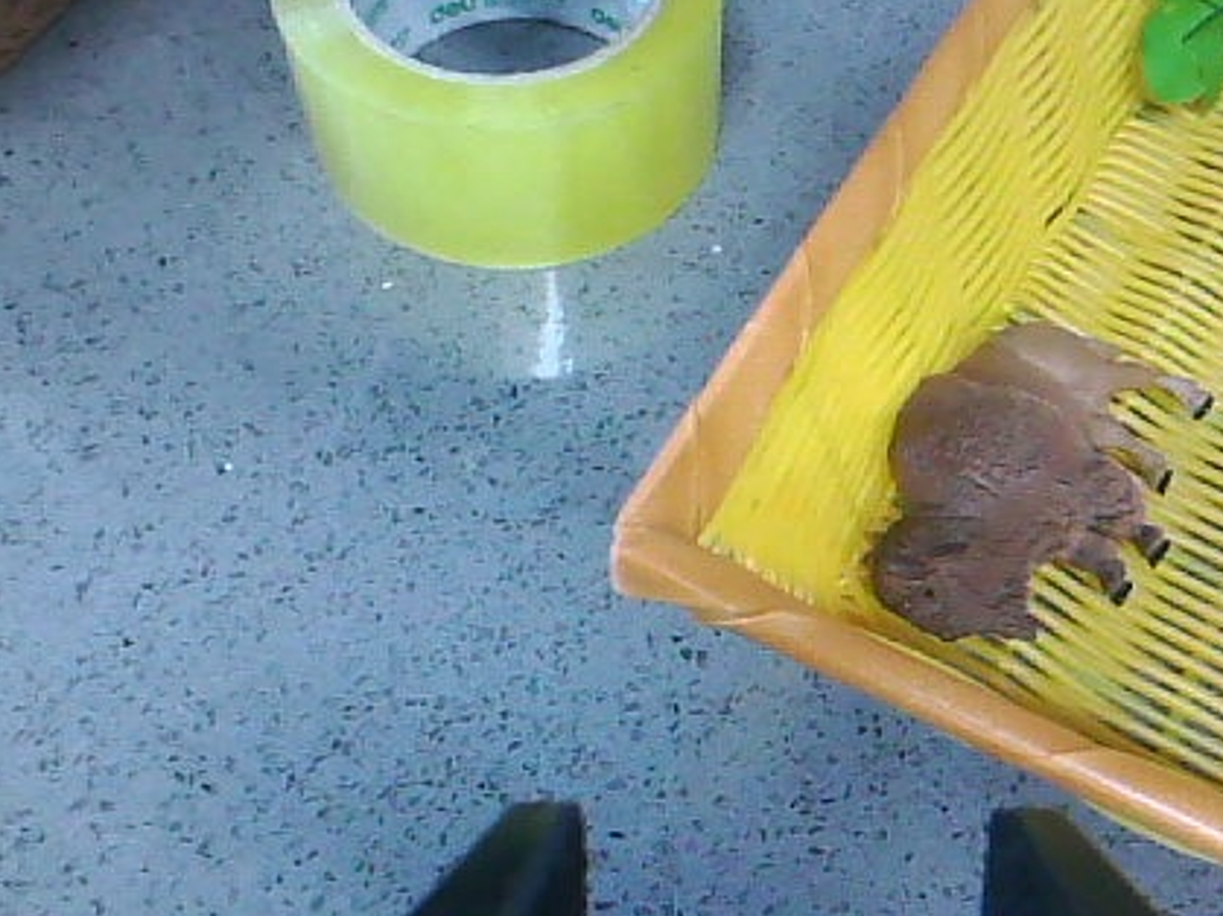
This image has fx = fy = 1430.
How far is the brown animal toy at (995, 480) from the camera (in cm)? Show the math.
True size ≈ 5.8 cm
Opposite edges: (891, 448), (1161, 531)
Apparent size = sqrt((1161 - 891)^2 + (531 - 448)^2) = 282 px
Distance = focal length * true size / apparent size = 1430 * 5.8 / 282 = 29.4 cm
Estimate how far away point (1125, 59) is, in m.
0.377
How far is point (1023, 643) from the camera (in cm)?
30.2
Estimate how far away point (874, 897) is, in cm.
29.1
